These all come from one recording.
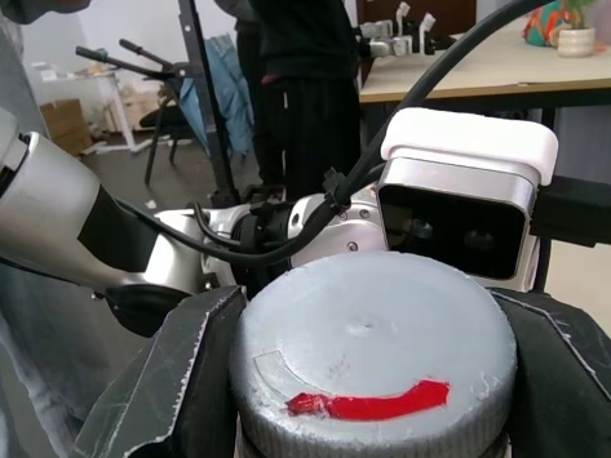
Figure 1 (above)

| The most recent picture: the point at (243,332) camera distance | 8.5 cm |
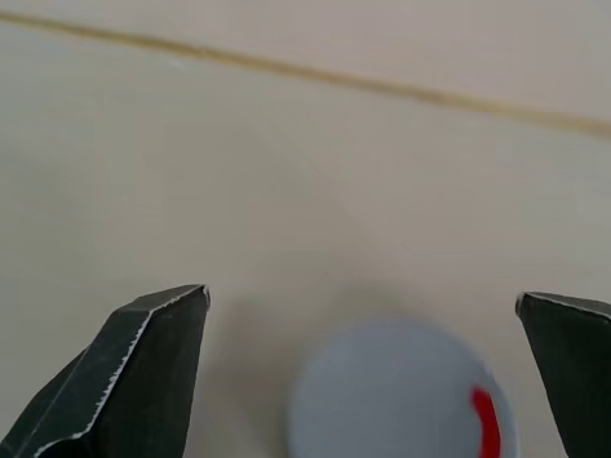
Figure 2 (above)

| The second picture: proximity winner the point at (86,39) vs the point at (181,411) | The point at (181,411) |
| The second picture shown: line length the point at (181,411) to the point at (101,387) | 2.5 cm |
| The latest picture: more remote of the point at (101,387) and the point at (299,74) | The point at (299,74) |
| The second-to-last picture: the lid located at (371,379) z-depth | 7.3 cm |
